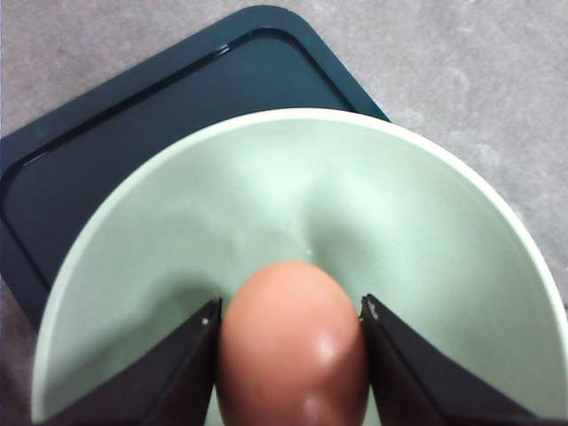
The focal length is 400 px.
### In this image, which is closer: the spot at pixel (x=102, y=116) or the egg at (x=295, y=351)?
egg at (x=295, y=351)

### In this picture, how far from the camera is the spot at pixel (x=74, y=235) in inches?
6.3

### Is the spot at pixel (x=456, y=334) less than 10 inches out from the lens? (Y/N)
Y.

